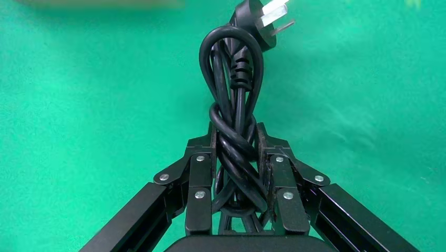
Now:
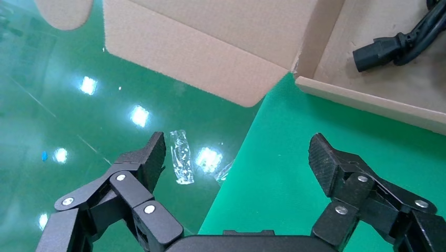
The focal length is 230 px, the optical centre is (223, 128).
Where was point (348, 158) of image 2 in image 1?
on the gripper
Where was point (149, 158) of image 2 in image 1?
on the gripper
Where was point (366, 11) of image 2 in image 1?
out of view
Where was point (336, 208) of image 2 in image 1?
on the gripper
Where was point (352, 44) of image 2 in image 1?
out of view
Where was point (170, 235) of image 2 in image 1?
on the gripper
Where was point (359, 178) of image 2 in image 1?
on the gripper
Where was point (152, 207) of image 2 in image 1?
on the gripper
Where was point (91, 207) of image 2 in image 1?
on the gripper
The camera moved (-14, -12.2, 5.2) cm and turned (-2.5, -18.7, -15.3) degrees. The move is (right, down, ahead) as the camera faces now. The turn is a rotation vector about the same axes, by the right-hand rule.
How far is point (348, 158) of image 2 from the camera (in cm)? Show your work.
Same point in image 1: it moves with the camera, so can't triangulate
Depth ≈ 12.5 cm
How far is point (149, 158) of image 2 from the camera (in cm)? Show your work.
Same point in image 1: it moves with the camera, so can't triangulate
Depth ≈ 12.5 cm
